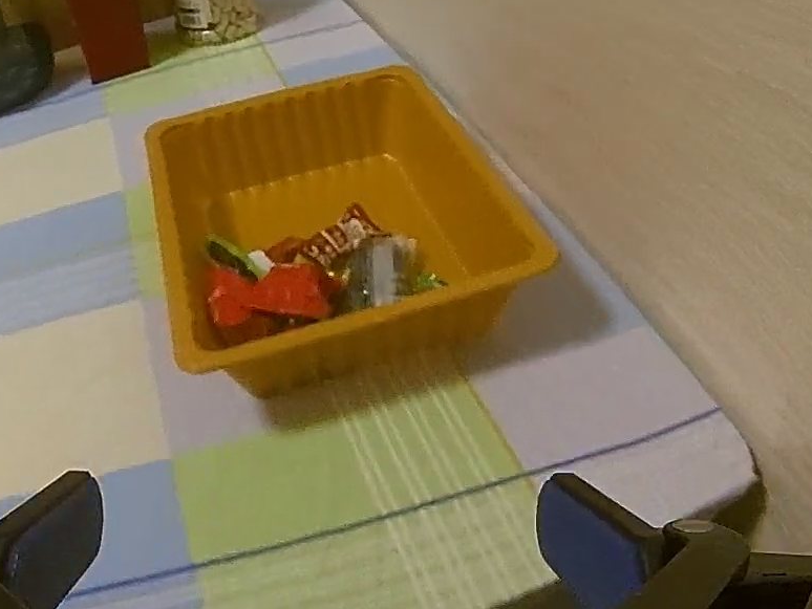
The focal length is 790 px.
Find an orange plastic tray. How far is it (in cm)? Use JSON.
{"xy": [266, 169], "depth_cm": 62.1}
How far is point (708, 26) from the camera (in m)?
0.331
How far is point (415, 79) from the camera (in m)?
0.593
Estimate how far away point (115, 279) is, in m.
0.571
